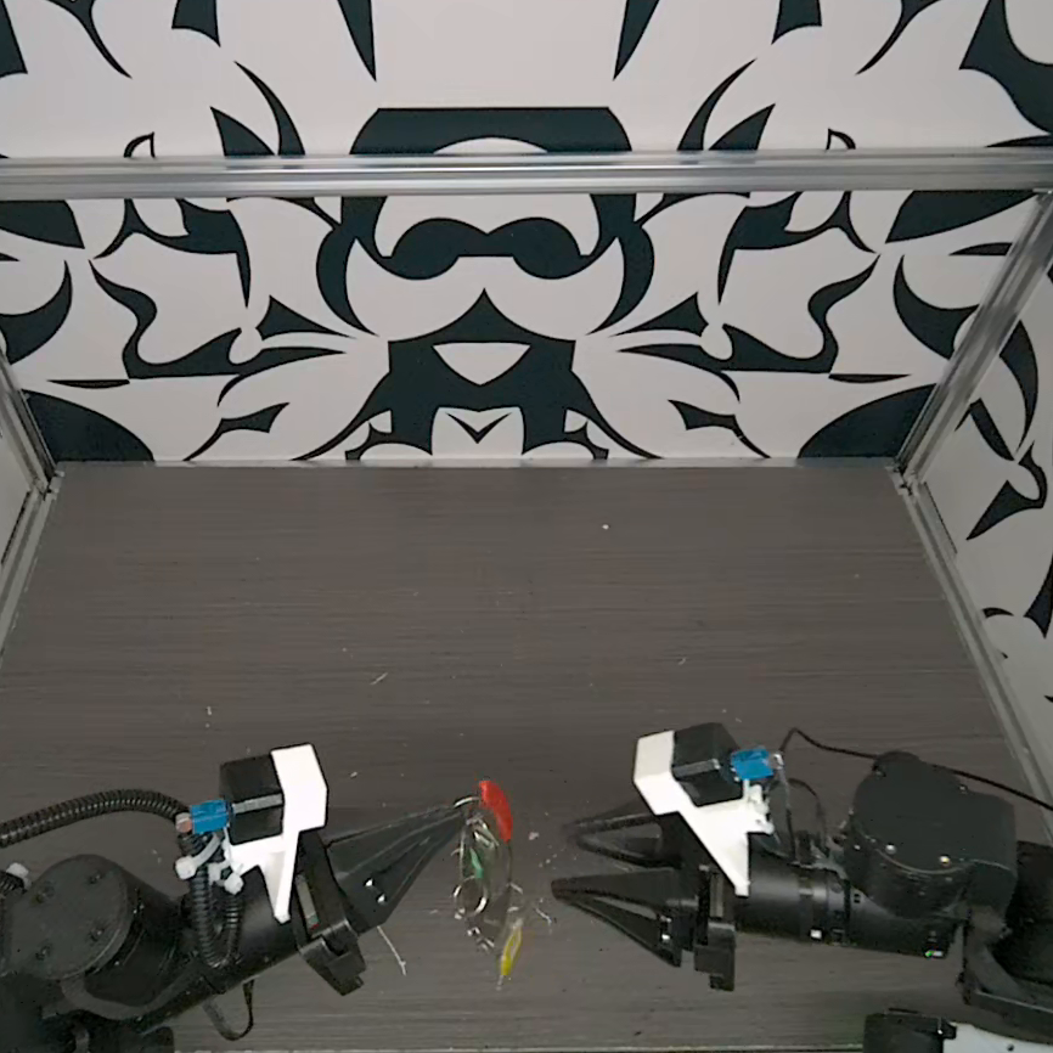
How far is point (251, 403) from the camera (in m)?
1.195
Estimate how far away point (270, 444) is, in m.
1.247
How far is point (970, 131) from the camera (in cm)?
93.8
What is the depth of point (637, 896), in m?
0.491
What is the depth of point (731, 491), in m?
1.242
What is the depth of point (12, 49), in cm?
86.6
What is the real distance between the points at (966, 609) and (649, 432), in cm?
44.8
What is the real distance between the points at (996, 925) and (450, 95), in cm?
82.5
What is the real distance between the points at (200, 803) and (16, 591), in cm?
83.5
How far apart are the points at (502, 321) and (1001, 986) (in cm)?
85.9
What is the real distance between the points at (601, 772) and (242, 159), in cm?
78.3
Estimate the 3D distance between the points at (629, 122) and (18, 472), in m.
0.884
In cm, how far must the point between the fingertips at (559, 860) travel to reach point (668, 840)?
6.4
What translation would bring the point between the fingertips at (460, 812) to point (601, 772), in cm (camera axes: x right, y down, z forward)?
7.1, -3.4, -5.0
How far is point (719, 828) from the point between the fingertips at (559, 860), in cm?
9.6
